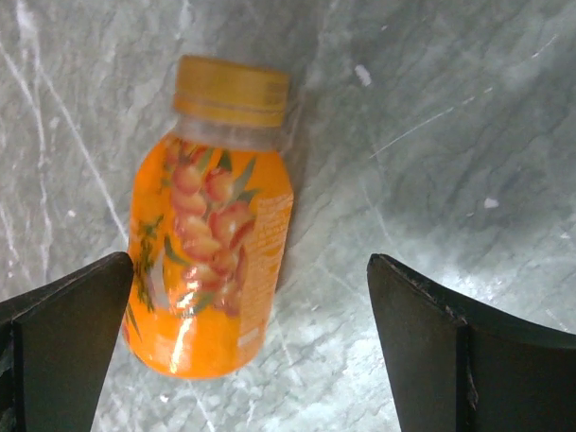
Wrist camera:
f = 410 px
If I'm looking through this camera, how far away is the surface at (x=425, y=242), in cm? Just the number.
16.9
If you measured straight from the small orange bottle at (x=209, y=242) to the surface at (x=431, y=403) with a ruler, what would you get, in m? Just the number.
0.082
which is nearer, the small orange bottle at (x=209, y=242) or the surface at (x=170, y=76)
small orange bottle at (x=209, y=242)
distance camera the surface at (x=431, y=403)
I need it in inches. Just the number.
3.8
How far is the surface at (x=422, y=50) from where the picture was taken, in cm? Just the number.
14.9
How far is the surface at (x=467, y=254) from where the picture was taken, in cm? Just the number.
16.5
